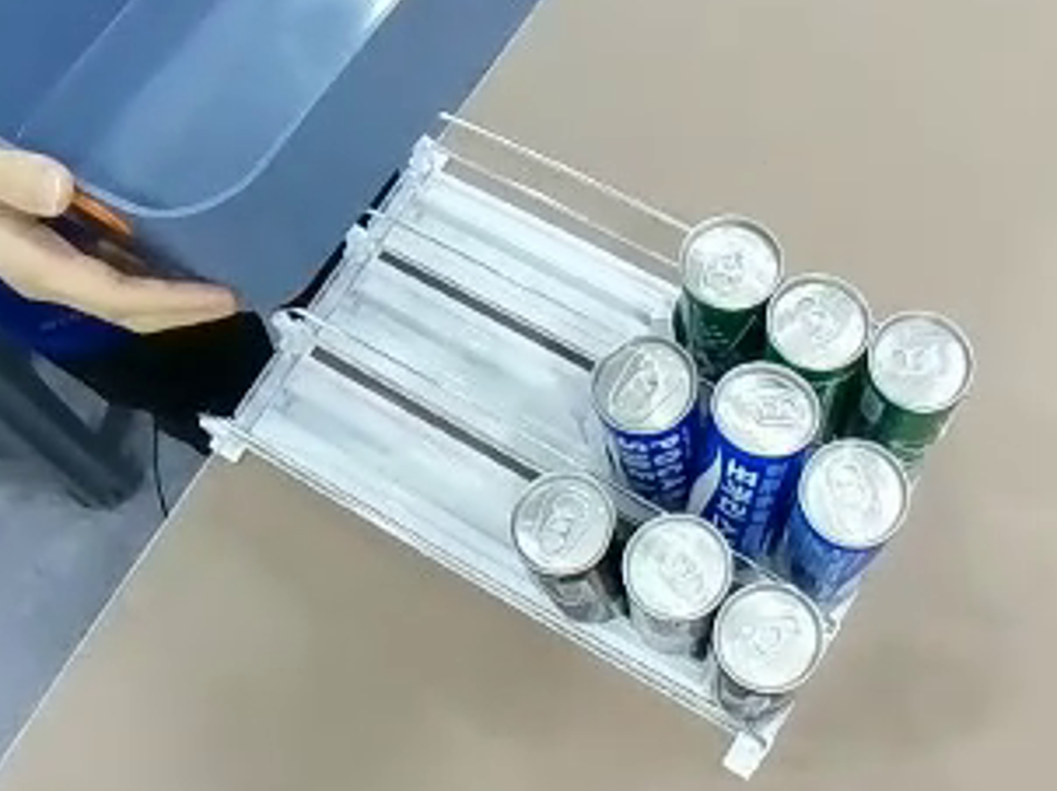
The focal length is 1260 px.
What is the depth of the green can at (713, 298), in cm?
62.3
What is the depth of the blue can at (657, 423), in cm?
59.7
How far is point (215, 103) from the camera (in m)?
0.59
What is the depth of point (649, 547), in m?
0.58
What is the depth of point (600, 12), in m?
0.83
